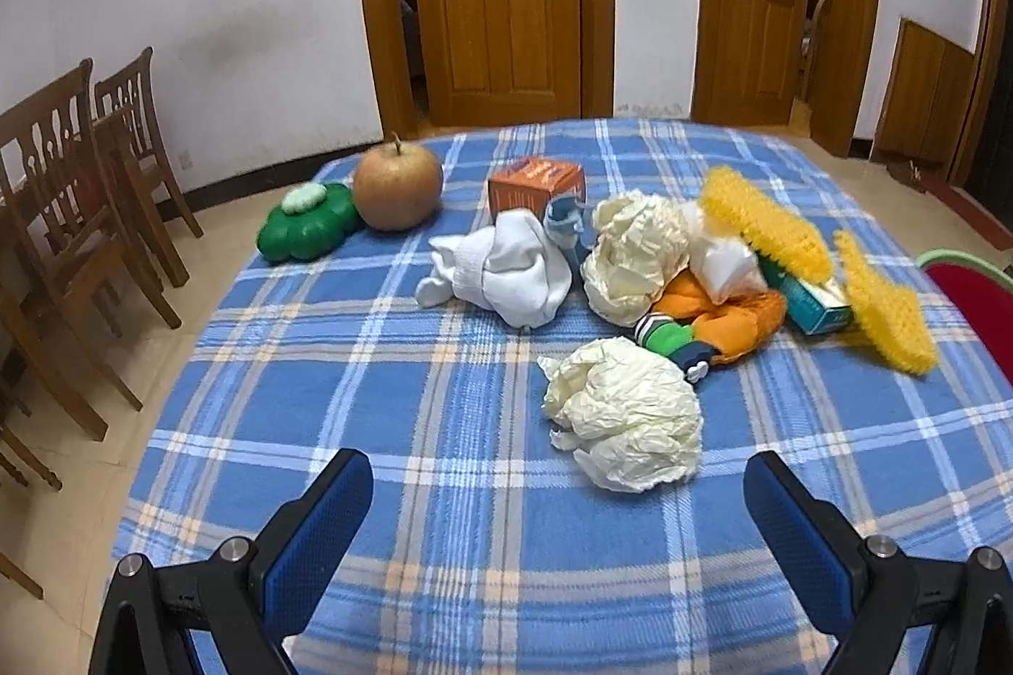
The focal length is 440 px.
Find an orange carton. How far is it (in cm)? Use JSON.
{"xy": [528, 182], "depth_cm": 26.5}
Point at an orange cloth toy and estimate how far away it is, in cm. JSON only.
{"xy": [737, 328], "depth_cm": 19.9}
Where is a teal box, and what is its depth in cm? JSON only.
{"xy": [820, 309], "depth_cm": 20.3}
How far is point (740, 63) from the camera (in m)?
1.87
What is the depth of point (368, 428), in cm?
18.6
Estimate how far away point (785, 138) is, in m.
2.05
